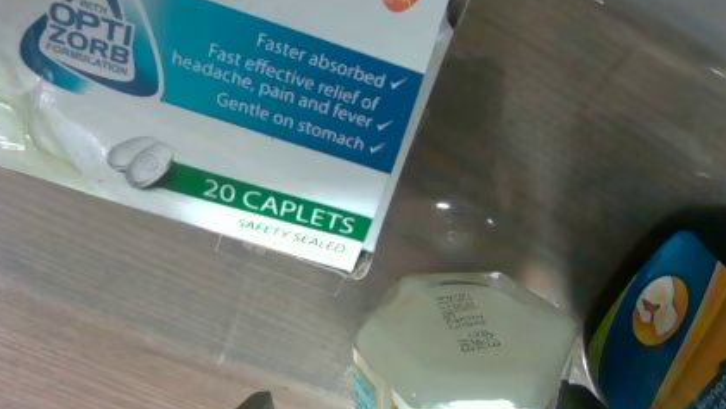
**Estimate how far from the lens the spot at pixel (638, 275) is.
1. 11 centimeters
2. 8 centimeters
3. 4 centimeters
4. 5 centimeters**
1

**What's the depth of the spot at pixel (40, 38) in this frame?
1. 3 centimeters
2. 5 centimeters
3. 8 centimeters
4. 12 centimeters**
3

**What's the distance from my viewpoint to the spot at pixel (376, 59)?
1. 8 centimeters
2. 21 centimeters
3. 13 centimeters**
1

**depth check: the spot at pixel (71, 308) beyond the spot at pixel (699, 25)?
1. Yes
2. No**
1

**Length of the straight line joining the spot at pixel (699, 25) and the spot at pixel (376, 59)?
1. 7 centimeters
2. 16 centimeters**
1

**What distance is the spot at pixel (11, 107) from the camera at?
1. 8 centimeters
2. 5 centimeters**
1

